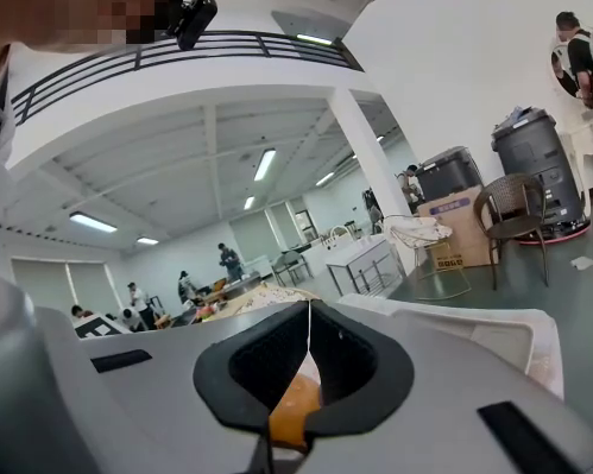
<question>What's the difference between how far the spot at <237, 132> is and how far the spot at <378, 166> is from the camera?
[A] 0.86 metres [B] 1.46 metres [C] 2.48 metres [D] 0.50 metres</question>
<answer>D</answer>
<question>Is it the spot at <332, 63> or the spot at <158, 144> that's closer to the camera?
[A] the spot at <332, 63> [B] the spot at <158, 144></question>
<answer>B</answer>
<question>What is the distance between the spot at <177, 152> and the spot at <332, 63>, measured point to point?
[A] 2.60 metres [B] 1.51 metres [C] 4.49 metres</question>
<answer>A</answer>
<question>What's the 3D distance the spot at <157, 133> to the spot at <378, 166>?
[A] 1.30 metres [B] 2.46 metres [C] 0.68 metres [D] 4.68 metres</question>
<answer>B</answer>
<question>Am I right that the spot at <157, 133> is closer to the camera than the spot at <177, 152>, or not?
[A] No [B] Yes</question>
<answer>B</answer>
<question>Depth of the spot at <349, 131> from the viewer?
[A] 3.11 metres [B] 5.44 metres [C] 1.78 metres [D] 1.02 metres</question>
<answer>C</answer>
